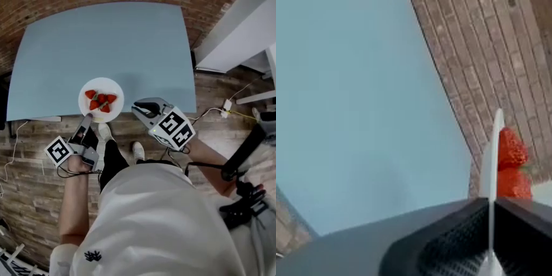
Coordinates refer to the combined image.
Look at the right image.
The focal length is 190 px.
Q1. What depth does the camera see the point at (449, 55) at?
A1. 32.4 inches

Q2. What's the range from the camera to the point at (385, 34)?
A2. 20.9 inches

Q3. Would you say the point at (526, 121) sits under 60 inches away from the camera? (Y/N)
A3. Y

